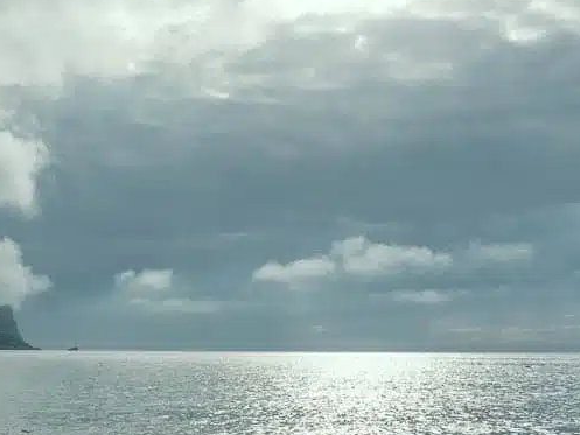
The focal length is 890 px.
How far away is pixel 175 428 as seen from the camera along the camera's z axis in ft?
245

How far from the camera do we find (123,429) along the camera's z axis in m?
72.1

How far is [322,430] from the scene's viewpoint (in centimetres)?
7690

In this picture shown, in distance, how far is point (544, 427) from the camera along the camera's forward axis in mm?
81652

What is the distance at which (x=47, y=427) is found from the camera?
240ft

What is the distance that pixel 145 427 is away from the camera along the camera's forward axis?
74.7 meters
